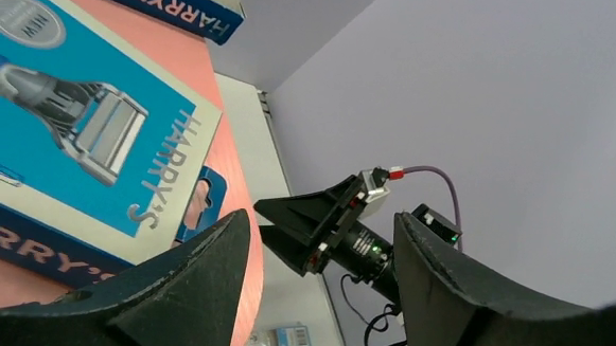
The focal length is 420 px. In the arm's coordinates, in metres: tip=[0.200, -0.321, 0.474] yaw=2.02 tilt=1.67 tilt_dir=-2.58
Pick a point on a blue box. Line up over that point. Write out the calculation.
Blue box: pixel (107, 137)
Where the gripper would land: (217, 284)
Offset right in the picture: about -0.068 m
Offset up in the picture: about 0.039 m
Picture right, in the arm's axes = (cos(yaw), sin(yaw)) = (cos(2.02), sin(2.02)) = (-0.434, 0.901)
Picture up, in the arm's axes = (-sin(yaw), cos(yaw)) = (-0.901, -0.434)
Move = offset right * picture right + offset up * picture up = -0.068 * (-0.434, 0.901) + 0.039 * (-0.901, -0.434) = (-0.006, -0.078) m
New position = tip + move = (0.200, -0.321) + (-0.006, -0.078) = (0.194, -0.399) m
Length of the move = sqrt((-0.006)^2 + (-0.078)^2) = 0.078 m
Lined up to begin with (within 0.02 m)? 0.078 >= 0.02, so no
